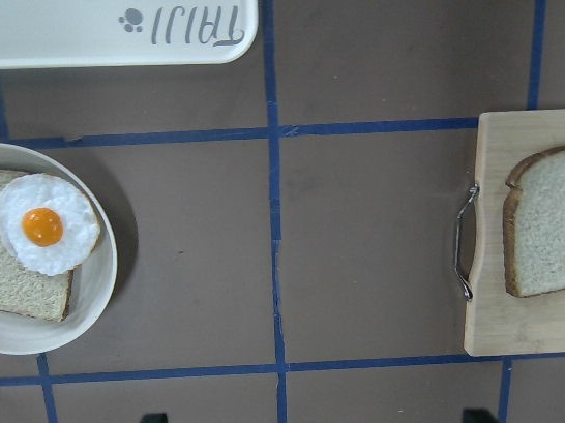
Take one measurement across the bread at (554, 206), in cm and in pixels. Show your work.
Actual size ~ 13.3 cm
Endpoints: (554, 148), (554, 291)
Apparent size = 291 - 148 = 143 px
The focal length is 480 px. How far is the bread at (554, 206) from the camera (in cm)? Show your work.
Depth = focal length * actual size / apparent size = 480 * 13.3 / 143 = 44.6 cm
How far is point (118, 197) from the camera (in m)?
0.45
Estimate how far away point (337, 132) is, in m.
0.44
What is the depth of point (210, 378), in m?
0.50
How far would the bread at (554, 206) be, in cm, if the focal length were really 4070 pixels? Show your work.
Depth = focal length * actual size / apparent size = 4070 * 13.3 / 143 = 378.5 cm
